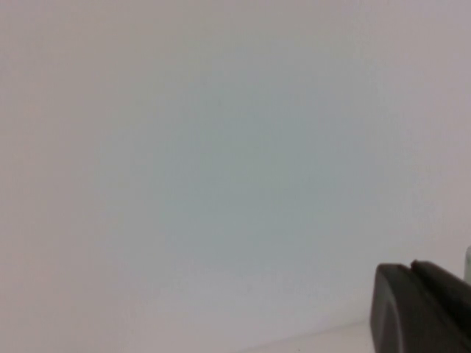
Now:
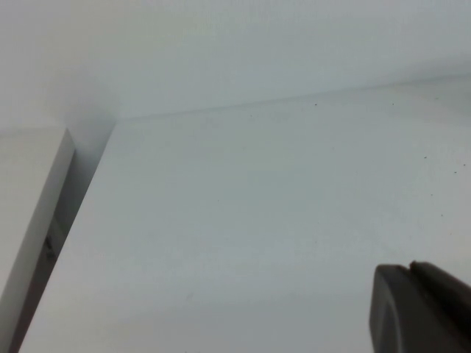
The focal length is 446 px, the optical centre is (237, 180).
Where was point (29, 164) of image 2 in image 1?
out of view
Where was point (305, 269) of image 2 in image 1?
out of view
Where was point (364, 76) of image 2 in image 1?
[329, 320]
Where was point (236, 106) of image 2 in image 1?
out of view
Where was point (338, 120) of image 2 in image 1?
out of view
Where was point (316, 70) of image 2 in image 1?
[284, 320]
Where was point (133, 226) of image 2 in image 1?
out of view
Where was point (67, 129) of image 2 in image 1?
out of view
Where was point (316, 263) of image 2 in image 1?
out of view
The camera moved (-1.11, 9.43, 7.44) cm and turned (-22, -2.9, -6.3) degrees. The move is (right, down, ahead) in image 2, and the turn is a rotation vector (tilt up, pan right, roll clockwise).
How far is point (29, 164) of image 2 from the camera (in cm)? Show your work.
In image 1: out of view, so can't triangulate
Estimated depth ≈ 51.7 cm
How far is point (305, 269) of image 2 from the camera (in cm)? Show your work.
In image 1: out of view, so can't triangulate
Estimated depth ≈ 34.0 cm
